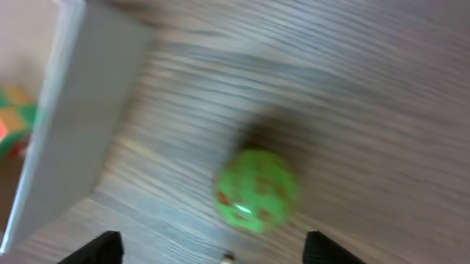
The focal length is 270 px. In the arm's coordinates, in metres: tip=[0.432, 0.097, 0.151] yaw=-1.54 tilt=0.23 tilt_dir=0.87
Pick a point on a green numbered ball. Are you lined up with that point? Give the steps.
Green numbered ball: at (258, 192)
Where the gripper would land: (236, 154)
Gap right in the picture ~ 0.018 m
Gap up in the picture ~ -0.020 m
Picture right, in the arm's axes = (cos(yaw), sin(yaw)) = (cos(-1.54), sin(-1.54)) = (0.031, -1.000)
Picture up, in the arm's axes = (-sin(yaw), cos(yaw)) = (1.000, 0.031)
Move = gap right * picture right + gap up * picture up = 0.018 * (0.031, -1.000) + (-0.020) * (1.000, 0.031) = (-0.019, -0.019) m
New position = tip + move = (0.432, 0.097) + (-0.019, -0.019) = (0.413, 0.078) m
Length of the move = sqrt((-0.019)**2 + (-0.019)**2) = 0.027 m
Lined up (within 0.02 m)? 0.027 >= 0.02, so no
